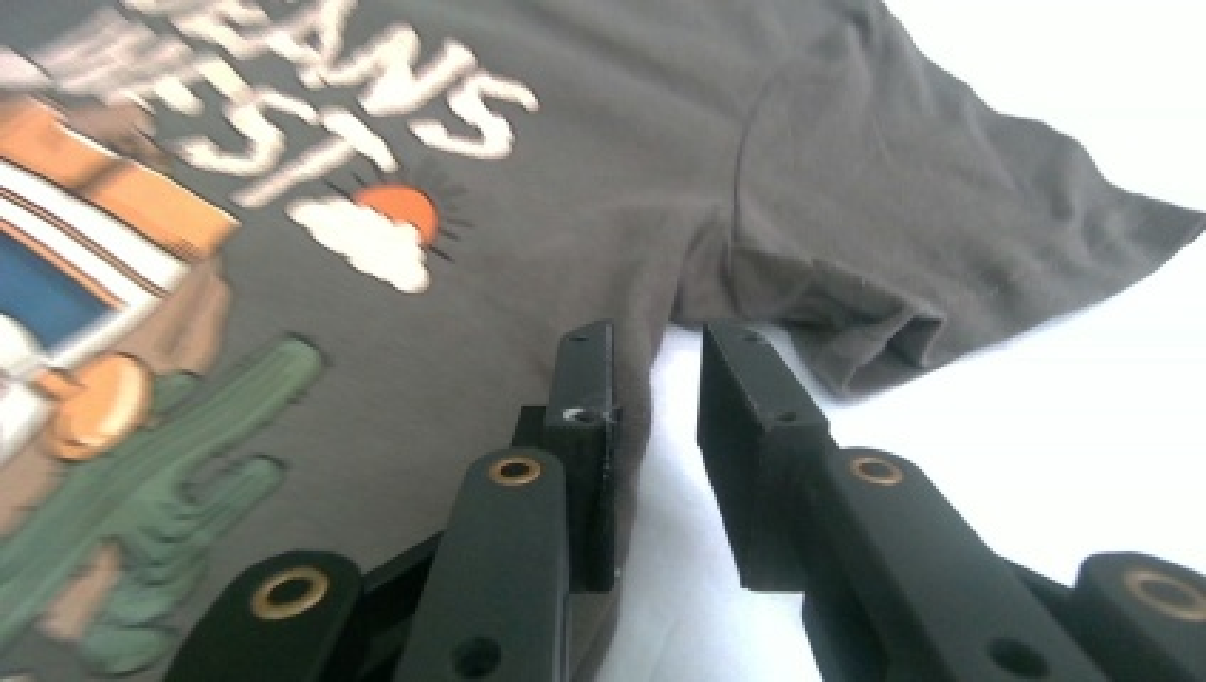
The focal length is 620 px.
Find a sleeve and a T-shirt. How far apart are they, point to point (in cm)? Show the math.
Sleeve: pixel (937, 225), depth ≈ 16.1 cm
T-shirt: pixel (339, 191), depth ≈ 15.9 cm
Gap in the image plane ≈ 15.6 cm
Depth gap = 16.1 - 15.9 = 0.2 cm
Total distance = √(gap in the image plane² + depth gap²) = √(15.6² + 0.2²) = 15.6 cm
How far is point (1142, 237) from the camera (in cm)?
16.3
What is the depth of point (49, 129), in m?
0.167
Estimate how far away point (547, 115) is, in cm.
17.9
